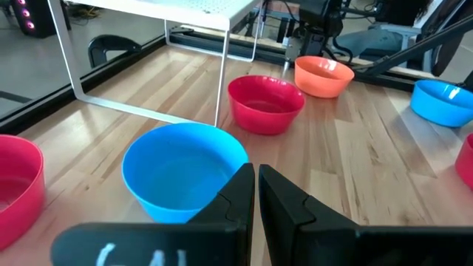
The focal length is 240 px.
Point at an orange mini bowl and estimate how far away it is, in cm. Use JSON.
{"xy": [327, 71], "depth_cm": 51.3}
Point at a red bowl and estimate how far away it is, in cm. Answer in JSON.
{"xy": [267, 100], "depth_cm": 42.3}
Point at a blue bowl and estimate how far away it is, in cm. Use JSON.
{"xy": [182, 159], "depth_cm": 28.4}
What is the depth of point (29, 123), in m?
0.300
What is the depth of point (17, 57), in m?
2.123
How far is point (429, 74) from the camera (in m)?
0.618
